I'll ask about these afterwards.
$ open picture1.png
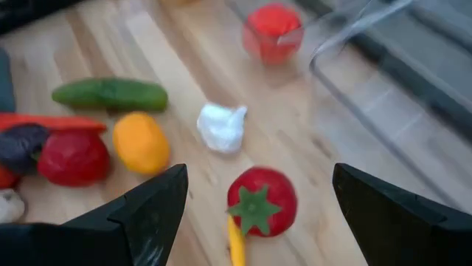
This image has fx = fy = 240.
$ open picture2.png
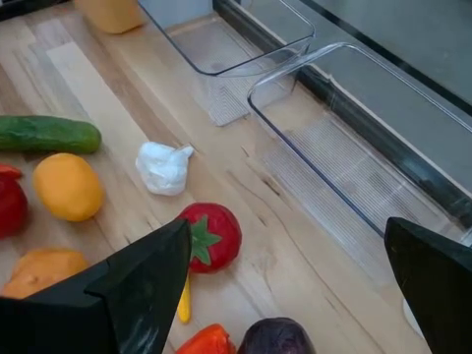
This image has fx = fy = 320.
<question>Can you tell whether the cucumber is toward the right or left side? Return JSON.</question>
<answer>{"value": "left"}</answer>
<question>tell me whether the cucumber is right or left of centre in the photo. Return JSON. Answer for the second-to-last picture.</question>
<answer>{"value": "left"}</answer>
